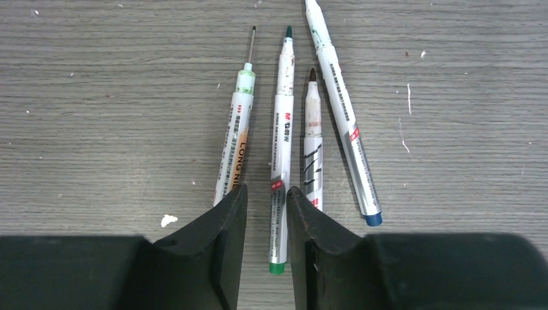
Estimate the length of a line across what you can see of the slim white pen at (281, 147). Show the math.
Real span ~ 13.4 cm
Opposite edges: (276, 274), (287, 28)
Span in the image = sqrt((287 - 276)**2 + (274 - 28)**2) = 246 px
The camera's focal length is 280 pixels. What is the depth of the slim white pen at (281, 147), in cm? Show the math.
Depth = focal length * real span / span in the image = 280 * 13.4 / 246 = 15.3 cm
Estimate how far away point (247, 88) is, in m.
0.143
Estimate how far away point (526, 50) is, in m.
0.151
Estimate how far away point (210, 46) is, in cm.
14.9
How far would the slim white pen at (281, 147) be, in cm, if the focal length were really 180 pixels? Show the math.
Depth = focal length * real span / span in the image = 180 * 13.4 / 246 = 9.8 cm
